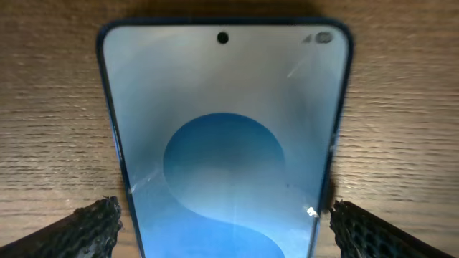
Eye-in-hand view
I'm trying to aim at the phone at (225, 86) — tell me the sideways and up/down shift.

0.1 cm left, 5.1 cm up

How far away from the viewer does the phone sit?

7.7 cm

